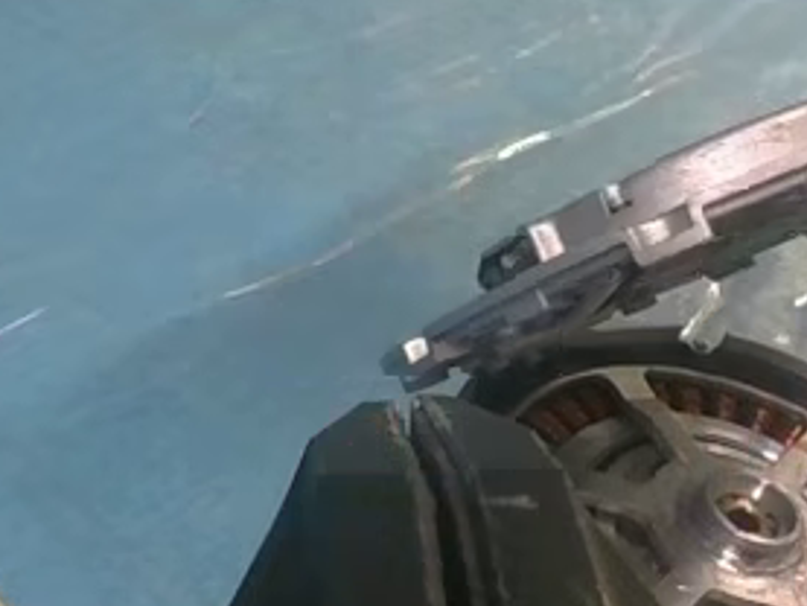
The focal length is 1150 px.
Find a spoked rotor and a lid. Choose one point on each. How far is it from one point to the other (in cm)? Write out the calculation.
Spoked rotor: pixel (747, 557), depth: about 17.5 cm
Lid: pixel (750, 208), depth: about 16.0 cm
Offset across the image: about 5.2 cm
Depth offset = 17.5 - 16.0 = 1.5 cm
Total distance = sqrt(offset across the image^2 + depth offset^2) = sqrt(5.2^2 + 1.5^2) = 5.4 cm
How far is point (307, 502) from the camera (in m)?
0.079
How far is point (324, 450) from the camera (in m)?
0.085
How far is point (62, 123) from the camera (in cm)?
29.8
